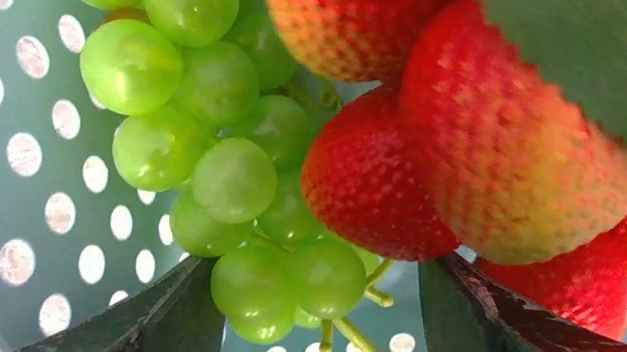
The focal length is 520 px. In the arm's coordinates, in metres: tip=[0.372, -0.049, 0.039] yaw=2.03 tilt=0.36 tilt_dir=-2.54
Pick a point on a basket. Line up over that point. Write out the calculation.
Basket: pixel (2, 130)
Where the gripper would land: (321, 247)
Error right in the picture ≈ -0.056 m
Error up in the picture ≈ 0.052 m
Picture right, in the arm's axes = (cos(yaw), sin(yaw)) = (cos(2.03), sin(2.03)) = (-0.443, 0.896)
Picture up, in the arm's axes = (-sin(yaw), cos(yaw)) = (-0.896, -0.443)
Move = error right * picture right + error up * picture up = -0.056 * (-0.443, 0.896) + 0.052 * (-0.896, -0.443) = (-0.022, -0.073) m
Target = tip + move = (0.372, -0.049) + (-0.022, -0.073) = (0.350, -0.122) m
Length of the move = sqrt((-0.022)^2 + (-0.073)^2) = 0.076 m
Lined up to begin with (within 0.02 m)? 0.076 >= 0.02, so no
